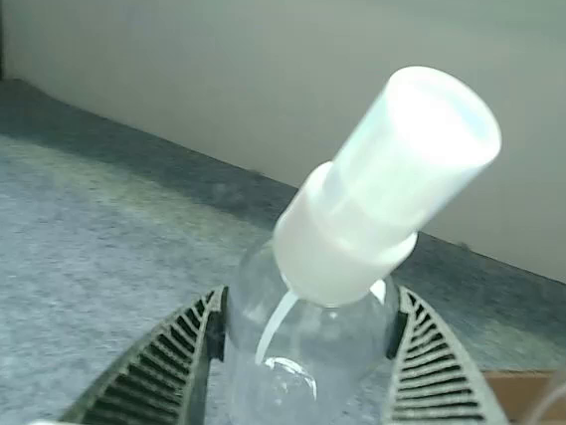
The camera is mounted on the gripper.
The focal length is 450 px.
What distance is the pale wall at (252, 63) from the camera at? 48.5 centimetres
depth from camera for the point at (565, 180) 39.2 centimetres
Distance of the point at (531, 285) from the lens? 41.3 centimetres
